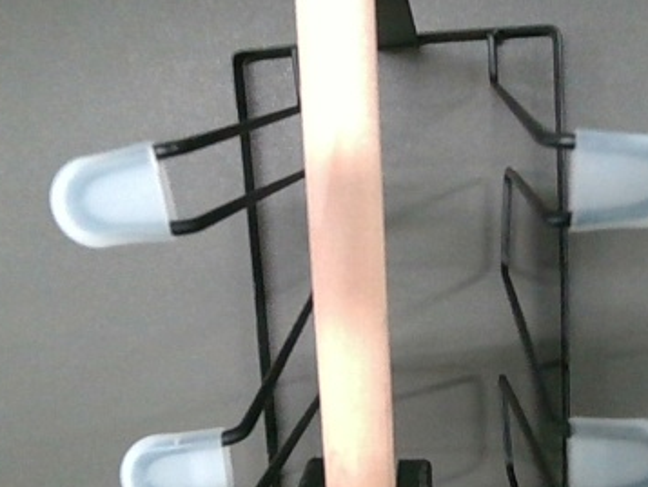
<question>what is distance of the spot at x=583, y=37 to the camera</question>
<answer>0.269 meters.</answer>
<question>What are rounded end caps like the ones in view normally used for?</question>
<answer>They cover the ends of arms to stop them scratching or to help them grip.</answer>
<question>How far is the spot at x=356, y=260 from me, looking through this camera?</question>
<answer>0.122 meters.</answer>
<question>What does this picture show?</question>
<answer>A black wire rack with pale translucent tips on its arms sits against a grey surface, with a light tan bar running up in front of it.</answer>
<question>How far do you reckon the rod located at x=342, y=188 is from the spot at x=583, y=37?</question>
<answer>0.193 meters.</answer>
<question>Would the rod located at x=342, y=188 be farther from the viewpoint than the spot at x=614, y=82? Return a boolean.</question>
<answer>False</answer>
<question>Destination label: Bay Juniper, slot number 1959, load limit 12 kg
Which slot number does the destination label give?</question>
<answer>The label gives slot number 1959.</answer>
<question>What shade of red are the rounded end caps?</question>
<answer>They're translucent white, not red.</answer>
